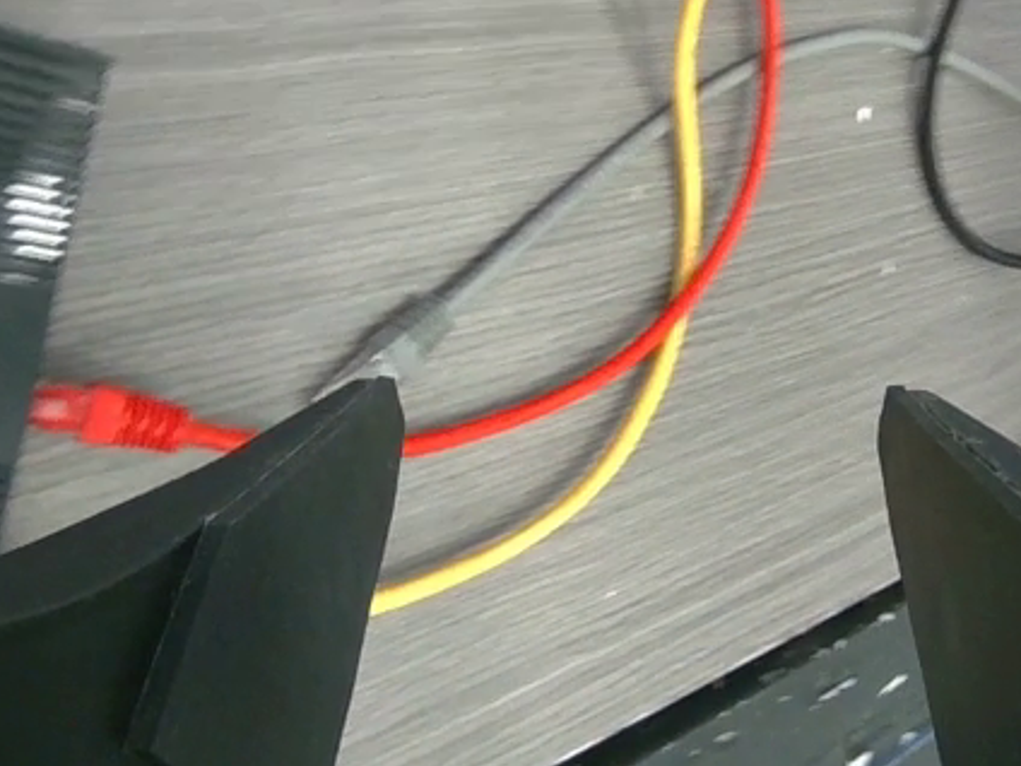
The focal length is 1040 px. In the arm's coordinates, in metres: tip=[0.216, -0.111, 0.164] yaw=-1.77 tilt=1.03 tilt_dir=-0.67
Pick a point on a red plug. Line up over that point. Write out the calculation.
Red plug: pixel (104, 415)
Spot straight below the gripper: (286, 335)
Error right in the image ≈ -0.046 m
Error up in the image ≈ -0.015 m
Image right, in the arm's axes = (cos(yaw), sin(yaw)) = (cos(-1.77), sin(-1.77)) = (-0.198, -0.980)
Image up, in the arm's axes = (-sin(yaw), cos(yaw)) = (0.980, -0.198)
Move = error right × image right + error up × image up = -0.046 × (-0.198, -0.980) + (-0.015) × (0.980, -0.198) = (-0.006, 0.048) m
Goal = tip + move = (0.216, -0.111) + (-0.006, 0.048) = (0.210, -0.063) m
Length of the move = √((-0.006)² + 0.048²) = 0.048 m
Lined up to begin with (within 0.02 m)? 0.048 ≥ 0.02, so no
